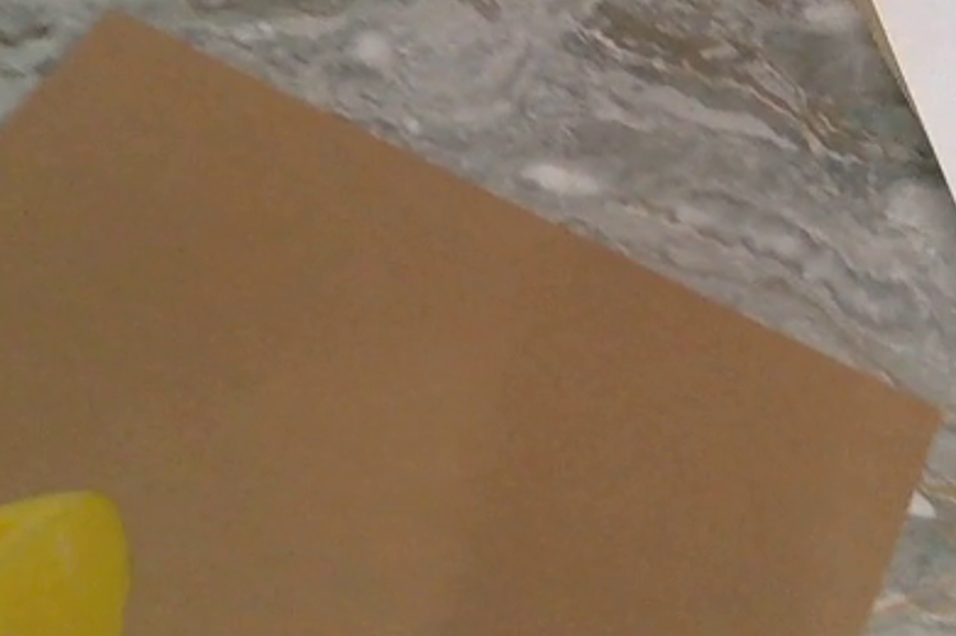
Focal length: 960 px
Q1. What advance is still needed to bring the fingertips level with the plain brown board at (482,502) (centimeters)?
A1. Roughly 19.3 centimeters

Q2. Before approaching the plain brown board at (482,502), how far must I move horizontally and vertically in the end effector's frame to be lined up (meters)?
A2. Left by 0.027 meters, down by 0.179 meters

